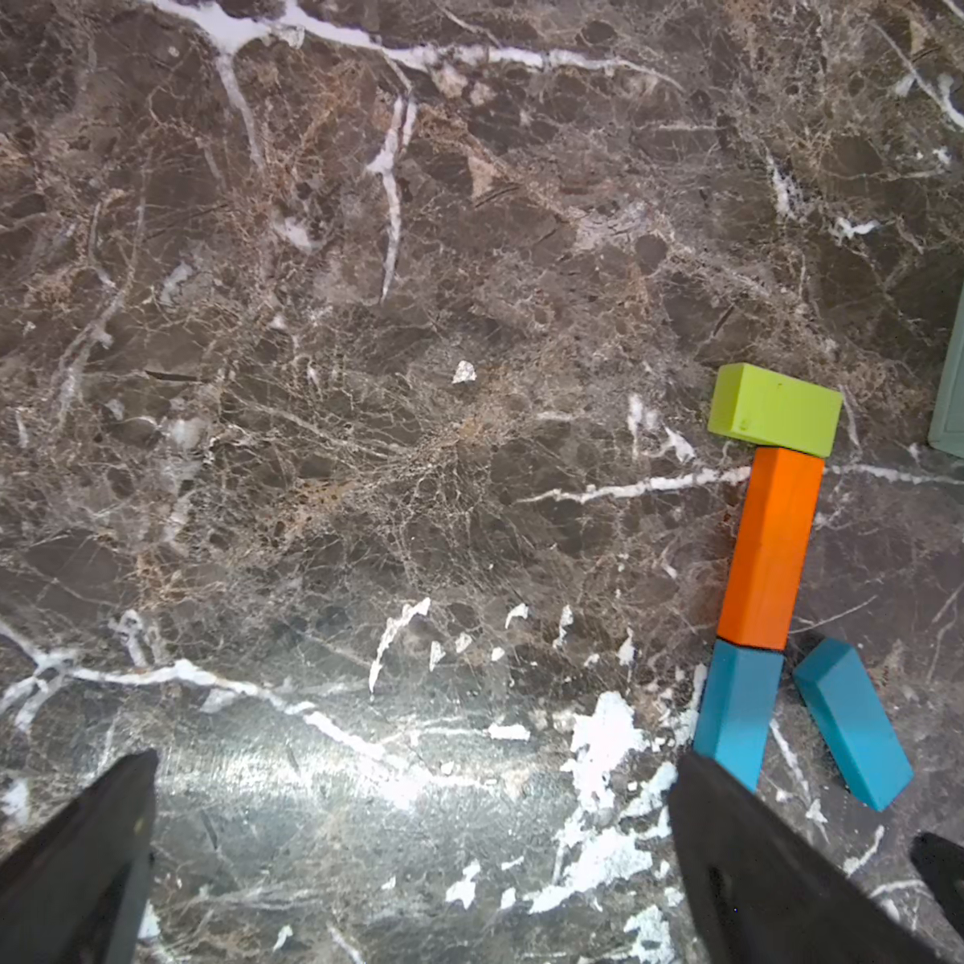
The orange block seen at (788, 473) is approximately three centimetres in width.
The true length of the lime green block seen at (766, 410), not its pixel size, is six centimetres.
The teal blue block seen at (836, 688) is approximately four centimetres in width.
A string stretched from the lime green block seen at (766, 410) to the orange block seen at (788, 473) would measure three centimetres.
